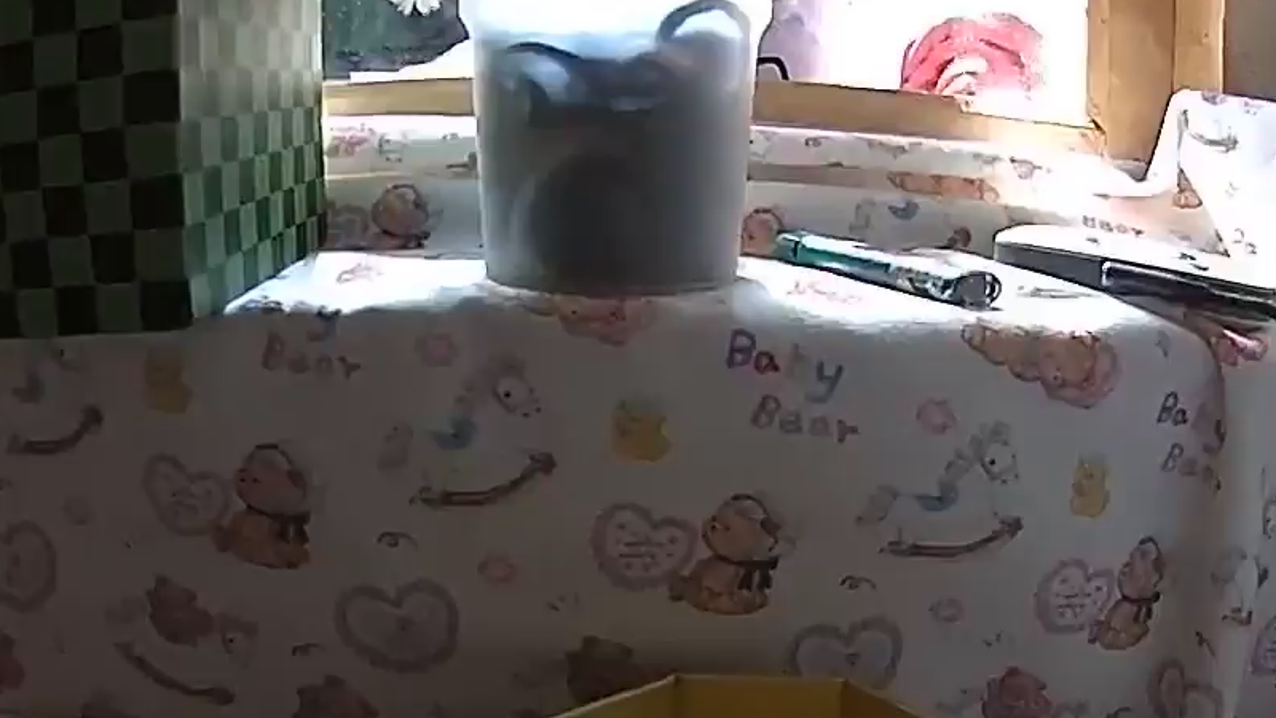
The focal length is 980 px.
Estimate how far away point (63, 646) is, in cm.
28.5
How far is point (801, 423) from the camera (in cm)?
25.4
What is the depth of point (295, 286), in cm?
27.0
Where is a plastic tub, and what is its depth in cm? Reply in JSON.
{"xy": [611, 80], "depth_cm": 24.1}
